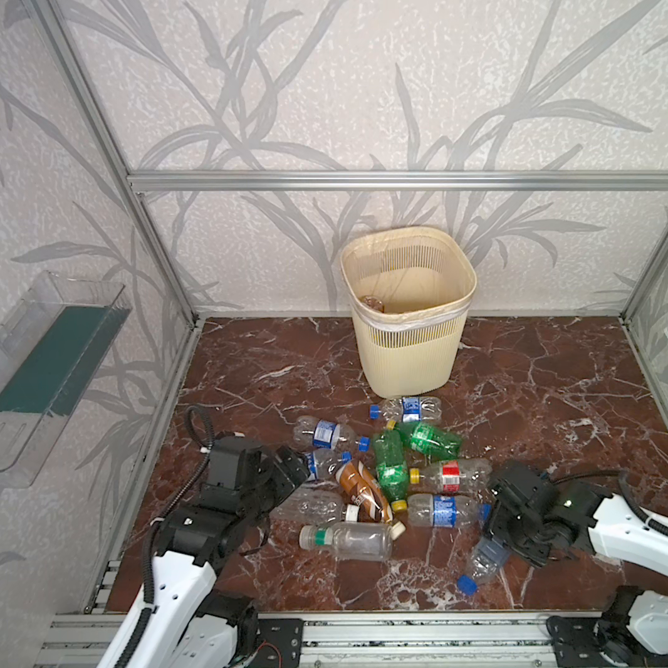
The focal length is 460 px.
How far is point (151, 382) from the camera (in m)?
1.109
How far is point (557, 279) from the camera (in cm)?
121.5
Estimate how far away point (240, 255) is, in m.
1.139
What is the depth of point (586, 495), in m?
0.601
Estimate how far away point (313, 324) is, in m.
1.227
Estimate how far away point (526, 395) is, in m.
1.080
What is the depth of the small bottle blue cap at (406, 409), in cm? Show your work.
Endpoints: (368, 409), (443, 409)
Physical size ~ 16.5 cm
Size in pixels = 443 - 368 = 75 px
Depth = focal length * physical size / size in pixels = 460 * 16.5 / 75 = 101.2 cm
